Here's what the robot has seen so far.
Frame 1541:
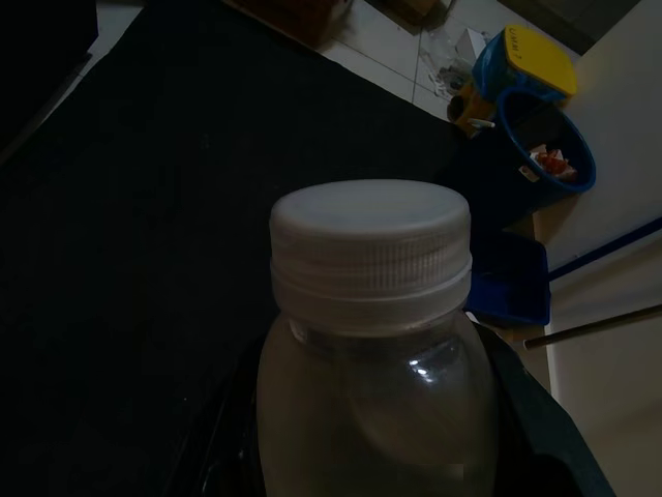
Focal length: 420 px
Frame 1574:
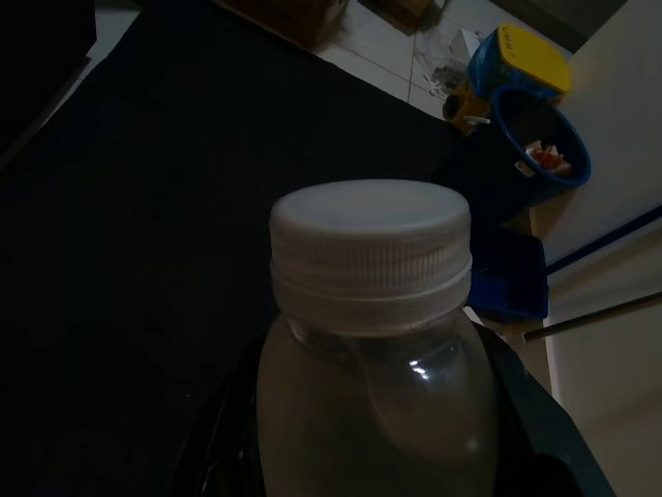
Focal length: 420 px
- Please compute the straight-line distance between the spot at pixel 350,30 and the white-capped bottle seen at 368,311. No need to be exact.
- Approximately 34 inches
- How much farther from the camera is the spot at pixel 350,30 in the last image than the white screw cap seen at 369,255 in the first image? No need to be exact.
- 29 inches
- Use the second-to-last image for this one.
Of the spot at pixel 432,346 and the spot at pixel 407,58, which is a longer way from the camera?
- The spot at pixel 407,58
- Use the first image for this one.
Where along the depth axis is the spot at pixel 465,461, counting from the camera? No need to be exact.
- Approximately 3 inches
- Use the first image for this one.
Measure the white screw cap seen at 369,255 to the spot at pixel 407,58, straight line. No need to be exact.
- Approximately 34 inches
